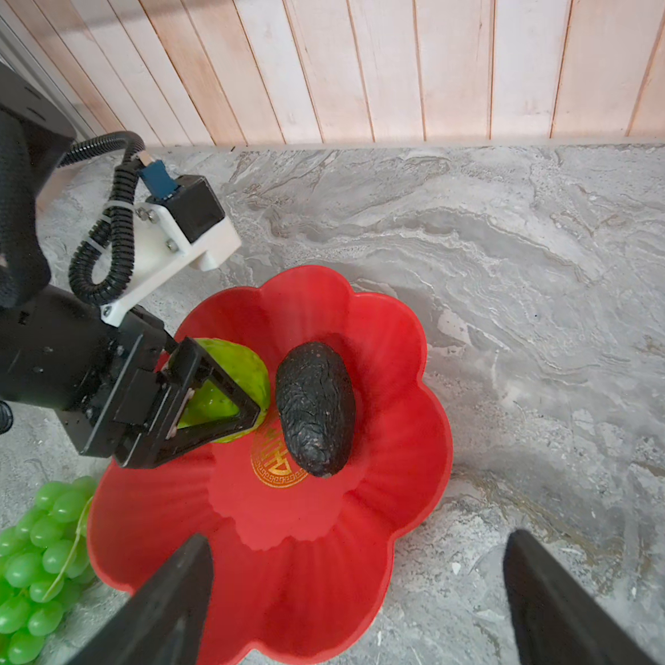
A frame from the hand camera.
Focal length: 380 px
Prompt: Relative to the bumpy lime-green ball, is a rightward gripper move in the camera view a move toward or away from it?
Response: away from

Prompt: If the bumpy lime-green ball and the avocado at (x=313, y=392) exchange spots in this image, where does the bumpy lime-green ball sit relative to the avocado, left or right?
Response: right

